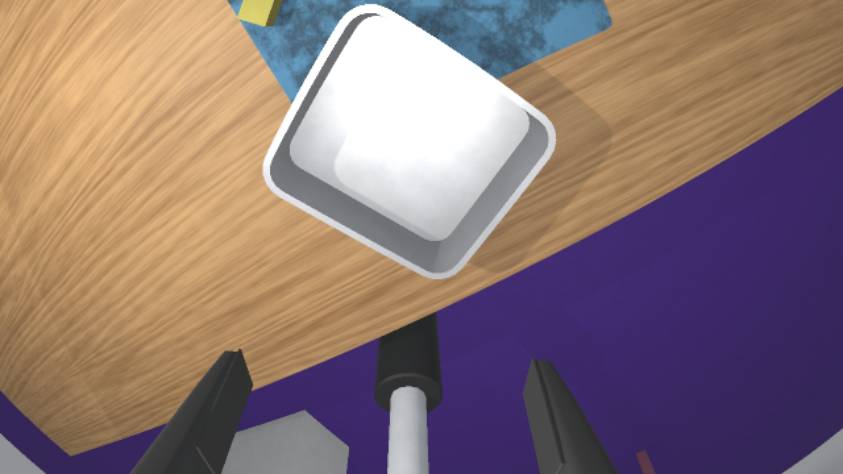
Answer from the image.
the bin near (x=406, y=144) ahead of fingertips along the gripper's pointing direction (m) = 0.284
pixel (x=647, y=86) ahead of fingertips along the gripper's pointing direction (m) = 0.294
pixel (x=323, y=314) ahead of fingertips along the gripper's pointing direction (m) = 0.285
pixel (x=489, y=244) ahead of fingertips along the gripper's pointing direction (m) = 0.290
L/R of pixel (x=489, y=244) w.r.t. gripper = right
